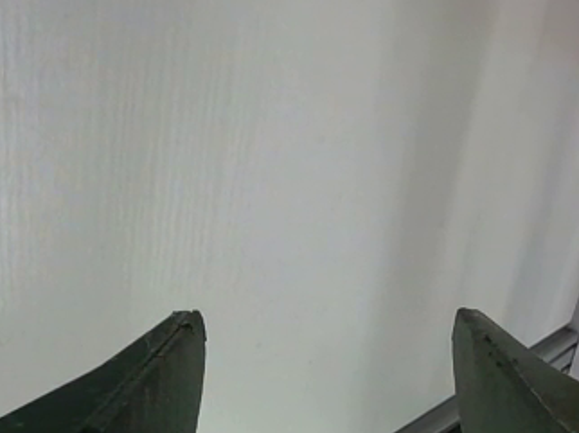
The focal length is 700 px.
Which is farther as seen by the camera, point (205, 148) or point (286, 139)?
point (286, 139)

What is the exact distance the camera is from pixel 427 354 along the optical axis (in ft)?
1.74

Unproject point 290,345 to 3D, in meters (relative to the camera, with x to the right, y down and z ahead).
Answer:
(0.001, 0.072, 0.387)

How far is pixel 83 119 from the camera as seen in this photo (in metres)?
0.24

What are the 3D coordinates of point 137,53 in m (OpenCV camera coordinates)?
(-0.053, -0.058, 0.252)

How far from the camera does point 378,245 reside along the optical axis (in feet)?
1.38

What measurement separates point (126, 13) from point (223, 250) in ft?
0.38

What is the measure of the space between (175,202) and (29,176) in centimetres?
6.6

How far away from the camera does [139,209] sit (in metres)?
0.28

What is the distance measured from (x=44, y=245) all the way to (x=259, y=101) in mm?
110

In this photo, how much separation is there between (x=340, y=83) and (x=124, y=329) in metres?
0.15

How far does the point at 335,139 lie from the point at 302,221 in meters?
0.04

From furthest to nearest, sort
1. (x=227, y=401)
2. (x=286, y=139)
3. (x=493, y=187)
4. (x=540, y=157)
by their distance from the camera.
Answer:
1. (x=540, y=157)
2. (x=493, y=187)
3. (x=227, y=401)
4. (x=286, y=139)

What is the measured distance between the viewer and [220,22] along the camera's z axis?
276mm

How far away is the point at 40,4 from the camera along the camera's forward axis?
0.723ft

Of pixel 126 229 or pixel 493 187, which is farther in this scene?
pixel 493 187

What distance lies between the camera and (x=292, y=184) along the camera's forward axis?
0.34 m

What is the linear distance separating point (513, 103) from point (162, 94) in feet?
1.03

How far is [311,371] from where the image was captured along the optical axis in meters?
0.41

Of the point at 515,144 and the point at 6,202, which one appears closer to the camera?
the point at 6,202

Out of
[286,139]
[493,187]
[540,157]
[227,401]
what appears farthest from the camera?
[540,157]

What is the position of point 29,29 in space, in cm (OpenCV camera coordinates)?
(-8.0, -5.7, 22.1)

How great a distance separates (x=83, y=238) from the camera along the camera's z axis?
0.855ft
